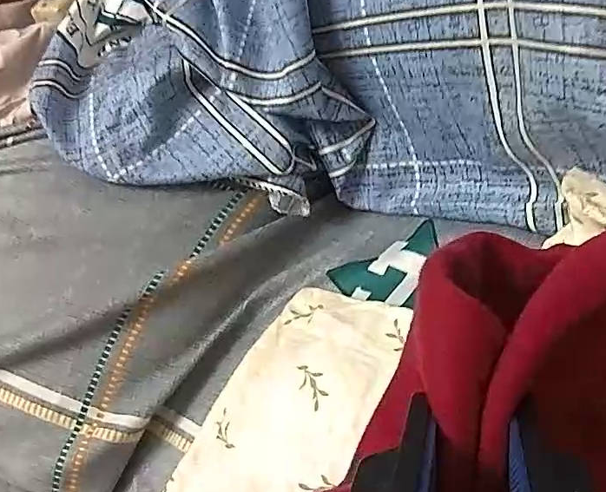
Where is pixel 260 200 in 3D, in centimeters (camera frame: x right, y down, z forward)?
(-2.6, -2.7, 31.9)

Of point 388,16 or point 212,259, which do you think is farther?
point 212,259

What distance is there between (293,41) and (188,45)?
0.070 metres

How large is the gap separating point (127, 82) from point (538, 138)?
0.237 m

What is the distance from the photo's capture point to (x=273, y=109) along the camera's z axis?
11.28 inches

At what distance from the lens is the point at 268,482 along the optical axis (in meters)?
0.216

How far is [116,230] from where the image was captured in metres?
0.299

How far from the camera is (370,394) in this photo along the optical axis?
0.219 metres

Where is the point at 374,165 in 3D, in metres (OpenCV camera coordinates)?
(0.041, -0.048, 0.312)

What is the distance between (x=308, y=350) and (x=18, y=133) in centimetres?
24.5

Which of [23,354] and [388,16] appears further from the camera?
[23,354]

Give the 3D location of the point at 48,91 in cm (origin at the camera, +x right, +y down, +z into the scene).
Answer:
(-17.0, -9.6, 30.7)

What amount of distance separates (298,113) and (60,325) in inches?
6.96

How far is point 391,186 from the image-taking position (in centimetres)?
31.2

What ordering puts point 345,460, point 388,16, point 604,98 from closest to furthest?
point 604,98
point 345,460
point 388,16

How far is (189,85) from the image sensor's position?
0.306m

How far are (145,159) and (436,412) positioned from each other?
25.4 cm

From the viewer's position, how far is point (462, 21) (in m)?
0.209

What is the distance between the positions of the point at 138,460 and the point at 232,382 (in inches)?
3.08

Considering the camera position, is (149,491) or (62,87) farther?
(62,87)

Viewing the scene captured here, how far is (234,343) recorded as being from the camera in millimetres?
303

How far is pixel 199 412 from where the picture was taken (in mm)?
281

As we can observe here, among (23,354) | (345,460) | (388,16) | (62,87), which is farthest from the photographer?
(62,87)
